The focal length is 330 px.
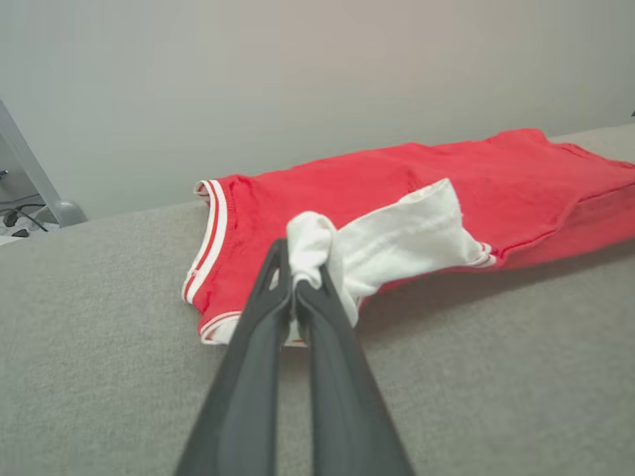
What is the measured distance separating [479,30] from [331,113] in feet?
0.767

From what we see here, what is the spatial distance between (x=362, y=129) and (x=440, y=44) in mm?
151

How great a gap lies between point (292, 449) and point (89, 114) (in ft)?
1.516

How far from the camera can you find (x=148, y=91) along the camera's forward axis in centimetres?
39.0

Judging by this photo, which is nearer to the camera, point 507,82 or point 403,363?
point 403,363

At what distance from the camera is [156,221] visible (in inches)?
11.15

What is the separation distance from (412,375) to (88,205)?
1.721ft

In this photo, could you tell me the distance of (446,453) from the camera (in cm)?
15.9

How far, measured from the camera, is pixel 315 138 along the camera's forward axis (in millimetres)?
490

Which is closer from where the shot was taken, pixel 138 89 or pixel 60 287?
pixel 60 287

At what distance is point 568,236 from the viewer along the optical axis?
0.789 feet

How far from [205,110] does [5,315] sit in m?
0.325

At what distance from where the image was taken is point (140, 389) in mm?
173

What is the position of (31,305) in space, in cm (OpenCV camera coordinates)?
(-21.1, 5.1, 21.3)

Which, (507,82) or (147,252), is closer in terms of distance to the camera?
(147,252)

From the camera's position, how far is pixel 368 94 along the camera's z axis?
1.520 feet

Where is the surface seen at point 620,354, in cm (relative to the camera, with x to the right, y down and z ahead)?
(17.3, 6.7, 19.7)

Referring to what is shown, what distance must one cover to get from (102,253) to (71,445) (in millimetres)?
148

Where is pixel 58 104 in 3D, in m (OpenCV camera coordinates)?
(-0.339, -0.176, 0.375)

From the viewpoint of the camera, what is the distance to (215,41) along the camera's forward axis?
0.373 m

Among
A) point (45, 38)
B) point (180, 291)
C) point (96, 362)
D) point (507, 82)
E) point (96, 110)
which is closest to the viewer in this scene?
point (96, 362)

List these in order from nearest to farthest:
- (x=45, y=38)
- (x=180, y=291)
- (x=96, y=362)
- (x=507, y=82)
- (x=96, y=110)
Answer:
(x=96, y=362)
(x=180, y=291)
(x=45, y=38)
(x=96, y=110)
(x=507, y=82)

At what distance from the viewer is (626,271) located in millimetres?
243
